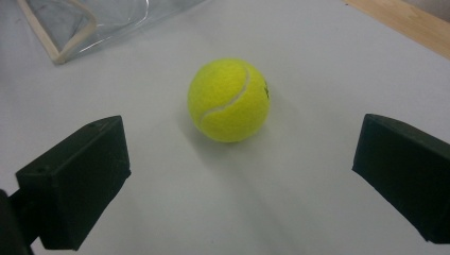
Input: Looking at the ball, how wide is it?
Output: It measures about 2.5 in.
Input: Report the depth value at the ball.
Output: I'd say 6.3 in.
